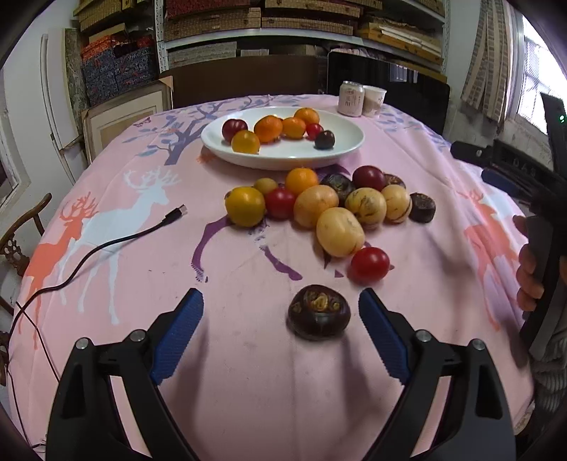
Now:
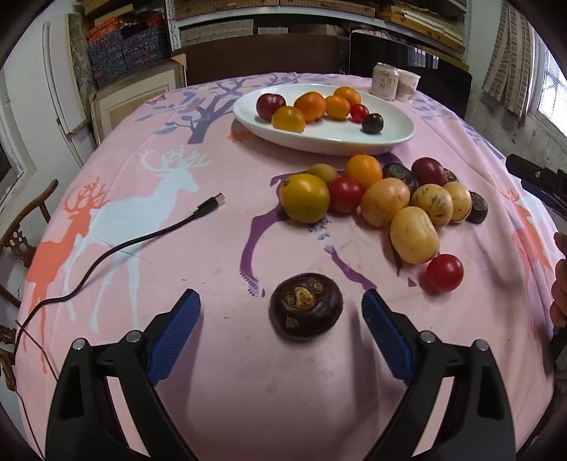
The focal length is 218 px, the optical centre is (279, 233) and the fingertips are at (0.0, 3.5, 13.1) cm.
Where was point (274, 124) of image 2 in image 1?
[233, 147]
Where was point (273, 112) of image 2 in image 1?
[232, 136]
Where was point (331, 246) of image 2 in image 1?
[265, 245]
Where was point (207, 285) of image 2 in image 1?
[166, 274]
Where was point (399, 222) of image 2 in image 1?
[321, 221]
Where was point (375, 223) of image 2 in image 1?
[305, 224]
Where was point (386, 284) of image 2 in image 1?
[311, 275]
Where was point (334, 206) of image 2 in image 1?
[271, 212]
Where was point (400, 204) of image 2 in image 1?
[324, 206]
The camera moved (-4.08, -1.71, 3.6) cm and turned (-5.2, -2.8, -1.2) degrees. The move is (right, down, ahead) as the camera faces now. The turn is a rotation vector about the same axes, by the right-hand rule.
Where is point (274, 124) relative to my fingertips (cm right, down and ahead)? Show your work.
Match in image 1: (233, 147)
Lens distortion: too large to triangulate
Depth ≈ 22.7 cm
Right of the camera ≈ -0.6 cm
Down from the camera ≈ -12.4 cm
Offset = (right, down, depth) - fingertips = (-0.6, -12.4, 22.7) - (0.0, 3.5, 13.1) = (-0.6, -15.9, 9.6) cm
Is that point where the fingertips would close? no
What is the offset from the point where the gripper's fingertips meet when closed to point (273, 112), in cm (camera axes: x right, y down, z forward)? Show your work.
Match in image 1: (232, 136)
Lens distortion: too large to triangulate
Depth ≈ 25.9 cm
Right of the camera ≈ -0.9 cm
Down from the camera ≈ -16.1 cm
Offset = (right, down, depth) - fingertips = (-0.9, -16.1, 25.9) - (0.0, 3.5, 13.1) = (-0.9, -19.6, 12.8) cm
Is that point where the fingertips would close? no
